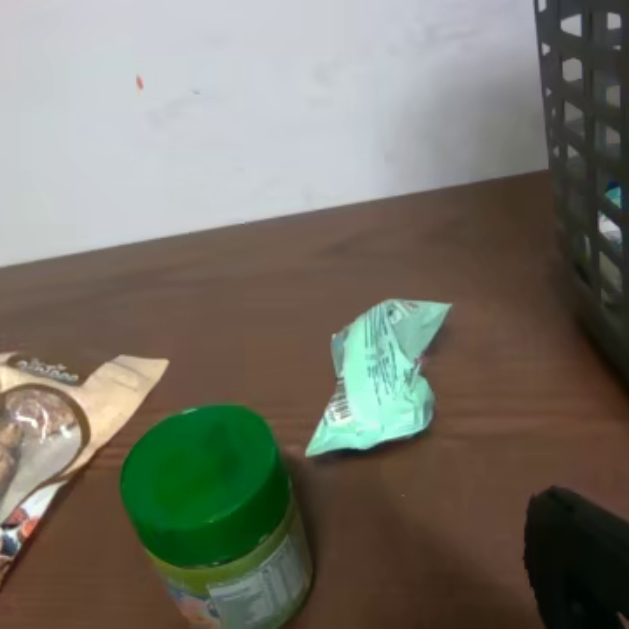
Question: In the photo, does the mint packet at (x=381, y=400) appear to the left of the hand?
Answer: No

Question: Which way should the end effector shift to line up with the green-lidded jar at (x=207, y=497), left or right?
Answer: left

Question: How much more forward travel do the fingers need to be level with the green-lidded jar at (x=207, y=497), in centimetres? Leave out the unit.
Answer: 9.1

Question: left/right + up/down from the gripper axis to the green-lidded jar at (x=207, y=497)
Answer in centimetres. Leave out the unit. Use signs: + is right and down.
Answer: [-1.5, 8.3]

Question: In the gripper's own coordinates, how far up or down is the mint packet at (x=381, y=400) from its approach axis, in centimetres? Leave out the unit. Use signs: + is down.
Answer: 9.6

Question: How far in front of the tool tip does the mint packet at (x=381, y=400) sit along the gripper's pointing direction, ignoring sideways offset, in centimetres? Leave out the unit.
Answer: 17.3

